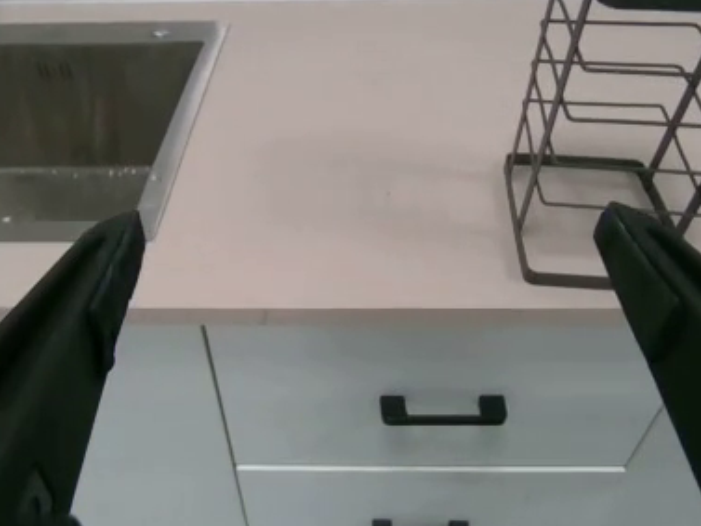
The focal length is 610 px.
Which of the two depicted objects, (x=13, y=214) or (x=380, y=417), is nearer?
(x=380, y=417)

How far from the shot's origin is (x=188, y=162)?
0.525 m

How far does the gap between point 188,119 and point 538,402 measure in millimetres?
407

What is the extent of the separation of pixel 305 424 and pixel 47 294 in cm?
43.8

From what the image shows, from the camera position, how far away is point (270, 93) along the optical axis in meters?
0.621

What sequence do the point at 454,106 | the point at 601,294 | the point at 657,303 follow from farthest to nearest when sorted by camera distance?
the point at 454,106 > the point at 601,294 > the point at 657,303

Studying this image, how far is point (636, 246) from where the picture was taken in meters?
0.119

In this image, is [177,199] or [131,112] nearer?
[177,199]

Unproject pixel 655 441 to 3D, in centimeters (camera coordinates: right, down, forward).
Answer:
(27.7, 16.3, 56.0)

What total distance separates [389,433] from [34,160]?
58.4cm

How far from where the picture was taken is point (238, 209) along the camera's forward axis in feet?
1.576

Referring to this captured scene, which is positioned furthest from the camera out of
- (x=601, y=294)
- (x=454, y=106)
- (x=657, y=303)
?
(x=454, y=106)

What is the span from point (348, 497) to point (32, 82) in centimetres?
60.9

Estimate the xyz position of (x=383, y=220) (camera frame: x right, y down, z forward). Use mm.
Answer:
(25, -33, 473)

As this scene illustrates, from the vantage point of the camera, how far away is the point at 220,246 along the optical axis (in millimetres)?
446

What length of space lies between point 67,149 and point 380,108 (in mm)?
430

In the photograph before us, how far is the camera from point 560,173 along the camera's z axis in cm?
52.0

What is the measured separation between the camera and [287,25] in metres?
0.764

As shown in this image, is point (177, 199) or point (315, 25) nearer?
point (177, 199)

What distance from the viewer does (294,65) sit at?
2.203ft

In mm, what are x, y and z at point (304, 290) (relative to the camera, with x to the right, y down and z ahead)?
(-33, 19, 416)

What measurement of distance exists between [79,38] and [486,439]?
0.641 metres

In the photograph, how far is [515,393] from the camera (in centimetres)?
49.6
